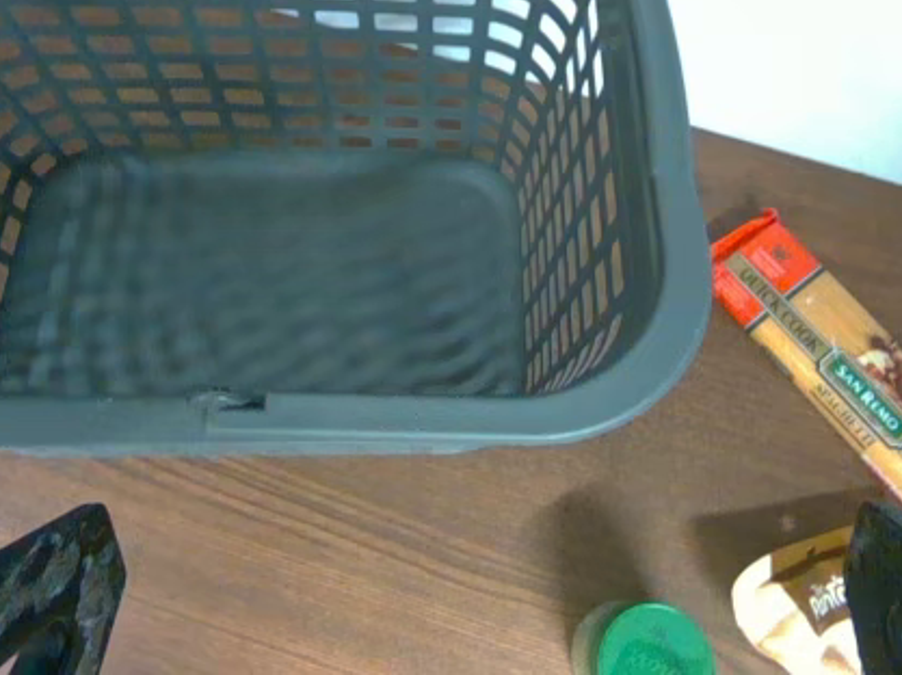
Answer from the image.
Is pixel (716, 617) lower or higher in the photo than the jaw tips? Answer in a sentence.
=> In the photo, pixel (716, 617) appears lower than the jaw tips.
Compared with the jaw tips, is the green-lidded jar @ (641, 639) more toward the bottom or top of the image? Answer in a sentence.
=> The green-lidded jar @ (641, 639) is closer to the bottom edge than the jaw tips.
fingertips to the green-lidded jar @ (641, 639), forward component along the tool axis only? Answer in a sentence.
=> The approach-axis offset between the TCP and the green-lidded jar @ (641, 639) is 19.8 cm.
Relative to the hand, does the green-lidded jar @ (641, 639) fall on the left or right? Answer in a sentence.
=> To bring the tool in line with the green-lidded jar @ (641, 639), nudge it right.
